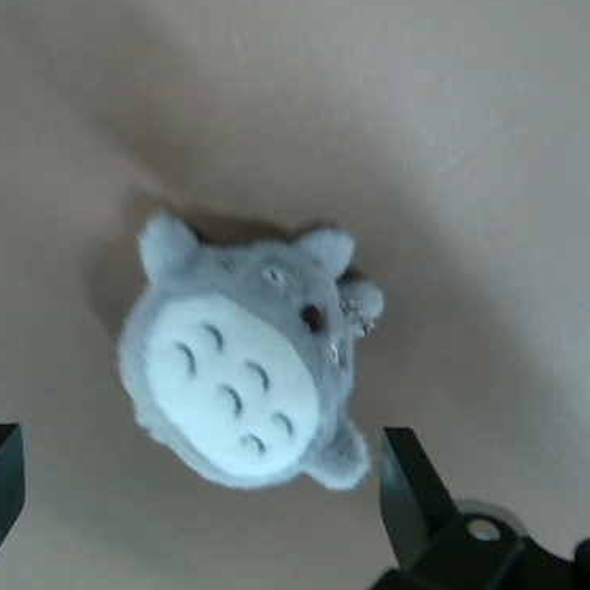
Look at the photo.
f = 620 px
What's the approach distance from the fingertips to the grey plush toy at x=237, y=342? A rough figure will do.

Approx. 0.05 m.

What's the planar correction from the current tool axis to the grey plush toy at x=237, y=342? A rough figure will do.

Right 0.01 m, then up 0.02 m.

